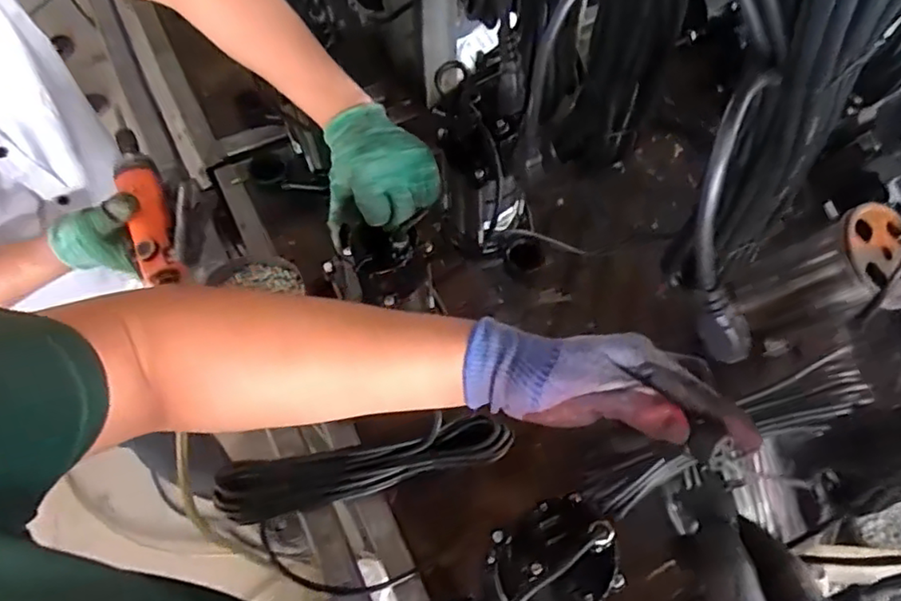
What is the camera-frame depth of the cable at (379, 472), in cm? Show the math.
Edges: (212, 500), (513, 440)
Real size parallel to the image plane ≈ 36.2 cm
Size in pixels = √((513 − 212)² + (500 − 440)²) = 307 px
Focal length ≈ 620 px
Depth = focal length × real size ÷ size in pixels = 620 × 36.2 ÷ 307 = 73.1 cm
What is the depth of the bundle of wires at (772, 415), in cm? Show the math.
Edges: (581, 492), (859, 373)
Real size parallel to the image plane ≈ 35.2 cm
Size in pixels = √((859 − 581)² + (492 − 373)²) = 302 px
Depth = focal length × real size ÷ size in pixels = 620 × 35.2 ÷ 302 = 72.3 cm
